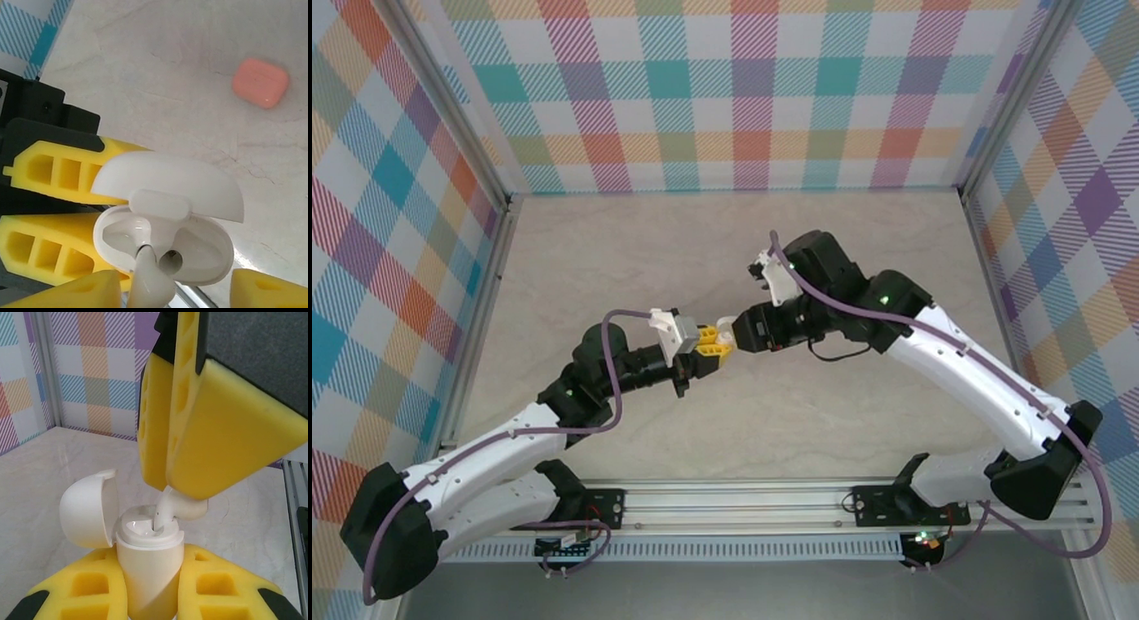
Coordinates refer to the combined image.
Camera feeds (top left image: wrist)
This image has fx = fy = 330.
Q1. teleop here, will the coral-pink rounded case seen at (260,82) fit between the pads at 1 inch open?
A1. No

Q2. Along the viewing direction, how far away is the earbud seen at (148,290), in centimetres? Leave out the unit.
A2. 9.1

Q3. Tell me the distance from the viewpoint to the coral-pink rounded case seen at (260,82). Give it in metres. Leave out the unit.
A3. 0.347

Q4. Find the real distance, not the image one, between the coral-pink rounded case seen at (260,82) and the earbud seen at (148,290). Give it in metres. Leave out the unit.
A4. 0.303

